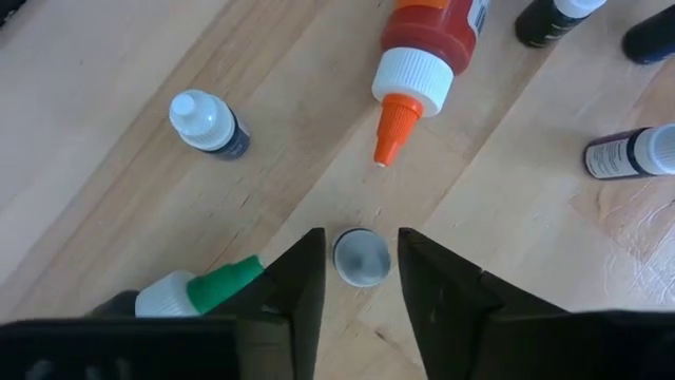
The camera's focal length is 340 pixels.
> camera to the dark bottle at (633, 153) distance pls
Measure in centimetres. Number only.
12.6
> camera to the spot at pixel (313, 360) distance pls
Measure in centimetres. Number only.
8.4
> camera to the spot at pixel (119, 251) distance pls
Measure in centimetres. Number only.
13.5
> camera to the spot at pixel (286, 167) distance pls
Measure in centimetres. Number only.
14.1
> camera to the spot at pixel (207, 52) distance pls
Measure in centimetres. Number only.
14.3
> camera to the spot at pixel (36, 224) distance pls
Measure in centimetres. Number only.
13.4
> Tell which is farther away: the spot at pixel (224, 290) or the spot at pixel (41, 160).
spot at pixel (41, 160)
